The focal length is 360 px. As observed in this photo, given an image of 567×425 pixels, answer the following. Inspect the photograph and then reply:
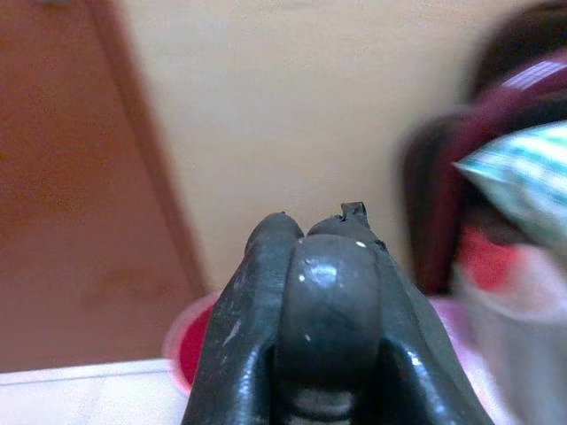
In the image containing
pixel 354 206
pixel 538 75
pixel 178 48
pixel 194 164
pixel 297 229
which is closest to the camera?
pixel 297 229

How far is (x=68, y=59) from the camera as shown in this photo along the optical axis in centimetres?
59.0

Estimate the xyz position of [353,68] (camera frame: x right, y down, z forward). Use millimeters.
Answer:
(117, -233, 603)

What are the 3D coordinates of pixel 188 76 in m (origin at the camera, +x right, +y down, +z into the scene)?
(-0.162, -0.222, 0.610)

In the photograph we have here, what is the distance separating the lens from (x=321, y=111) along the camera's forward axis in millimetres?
642

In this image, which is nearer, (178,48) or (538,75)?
(538,75)

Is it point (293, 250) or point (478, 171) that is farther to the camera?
point (478, 171)

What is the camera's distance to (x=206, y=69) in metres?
0.603

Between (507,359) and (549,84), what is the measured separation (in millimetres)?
383

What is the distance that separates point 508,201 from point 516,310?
148 millimetres

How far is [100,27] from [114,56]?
43 millimetres

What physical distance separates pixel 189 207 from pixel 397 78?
47.6 cm

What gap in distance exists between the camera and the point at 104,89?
0.619m

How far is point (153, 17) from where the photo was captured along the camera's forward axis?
1.834ft

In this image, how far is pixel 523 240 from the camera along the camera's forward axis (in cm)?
49.3

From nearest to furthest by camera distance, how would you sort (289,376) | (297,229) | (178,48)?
(289,376)
(297,229)
(178,48)

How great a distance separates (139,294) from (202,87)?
0.548 metres

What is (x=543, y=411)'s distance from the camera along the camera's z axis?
443mm

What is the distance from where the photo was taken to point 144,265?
846 mm

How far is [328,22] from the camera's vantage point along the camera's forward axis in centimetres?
56.3

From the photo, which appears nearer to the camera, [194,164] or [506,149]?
[506,149]

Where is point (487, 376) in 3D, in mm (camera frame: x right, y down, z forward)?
(306, 254, 539)

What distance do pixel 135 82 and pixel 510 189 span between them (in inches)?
23.94
